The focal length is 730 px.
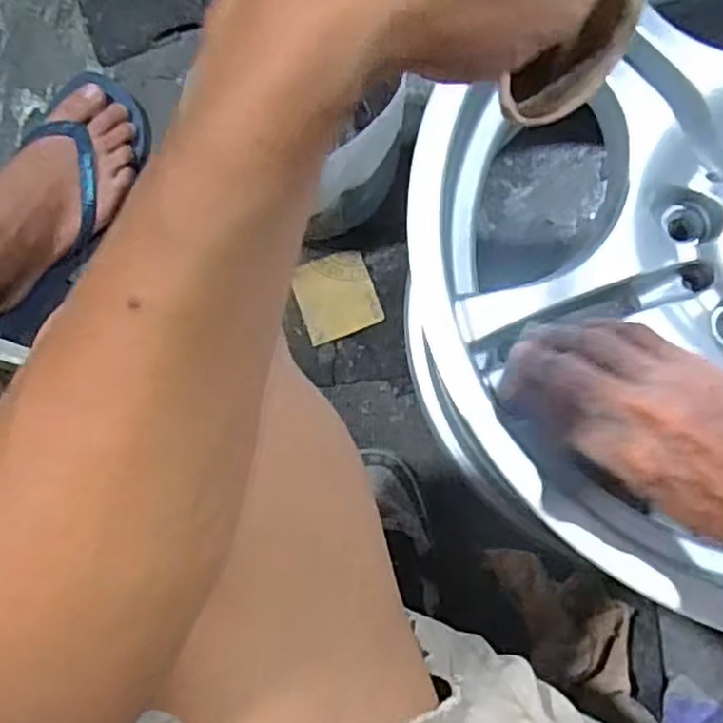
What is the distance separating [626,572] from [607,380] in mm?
107

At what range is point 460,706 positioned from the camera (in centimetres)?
35.5

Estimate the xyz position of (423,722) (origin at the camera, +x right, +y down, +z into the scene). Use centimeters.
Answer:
(2.7, 15.7, 31.9)

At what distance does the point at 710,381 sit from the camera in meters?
0.348

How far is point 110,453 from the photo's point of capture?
0.610 ft

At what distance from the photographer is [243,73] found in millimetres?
170

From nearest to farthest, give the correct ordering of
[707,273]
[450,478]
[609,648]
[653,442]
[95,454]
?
[95,454]
[653,442]
[707,273]
[609,648]
[450,478]

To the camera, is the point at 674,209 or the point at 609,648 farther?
the point at 609,648

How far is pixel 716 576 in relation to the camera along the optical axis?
1.355 feet

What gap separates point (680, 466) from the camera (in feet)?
1.116

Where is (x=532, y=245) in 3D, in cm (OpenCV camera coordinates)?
(15.1, -10.2, 64.5)

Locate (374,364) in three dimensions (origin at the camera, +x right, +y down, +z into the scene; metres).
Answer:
(0.012, 0.003, 0.656)

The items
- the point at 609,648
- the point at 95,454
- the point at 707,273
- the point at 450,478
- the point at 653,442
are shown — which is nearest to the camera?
the point at 95,454

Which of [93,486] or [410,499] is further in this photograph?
[410,499]

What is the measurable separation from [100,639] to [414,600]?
0.408 m

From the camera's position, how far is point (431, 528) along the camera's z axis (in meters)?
0.607

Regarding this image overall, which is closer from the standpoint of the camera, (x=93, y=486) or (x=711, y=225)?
(x=93, y=486)

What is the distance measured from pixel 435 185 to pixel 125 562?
302mm

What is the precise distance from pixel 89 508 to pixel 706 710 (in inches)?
23.44

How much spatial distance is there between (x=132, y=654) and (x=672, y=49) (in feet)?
1.465

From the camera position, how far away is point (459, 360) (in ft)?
1.354

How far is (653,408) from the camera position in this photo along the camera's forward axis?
0.339m
